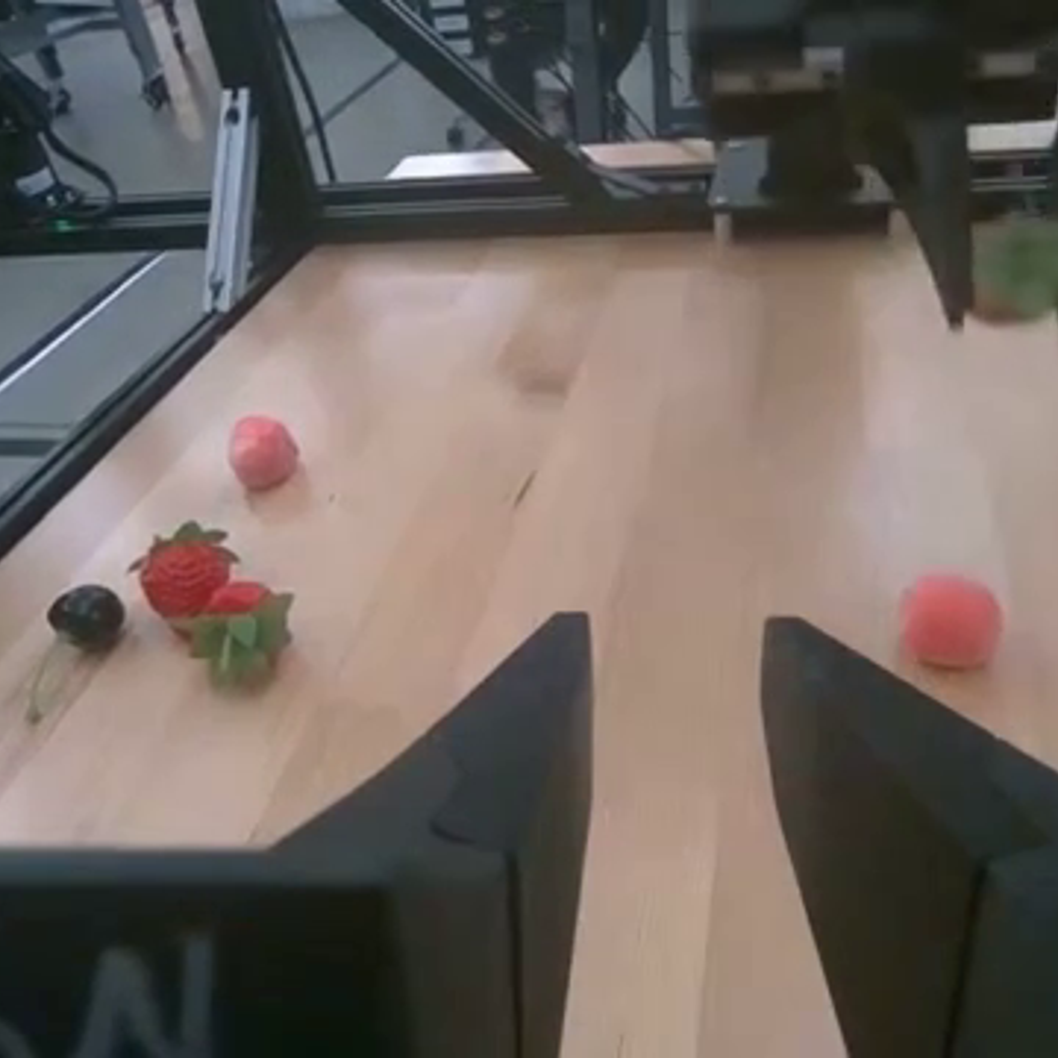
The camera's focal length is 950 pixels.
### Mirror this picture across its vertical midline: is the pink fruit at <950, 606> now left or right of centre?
left

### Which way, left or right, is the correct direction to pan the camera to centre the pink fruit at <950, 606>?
right

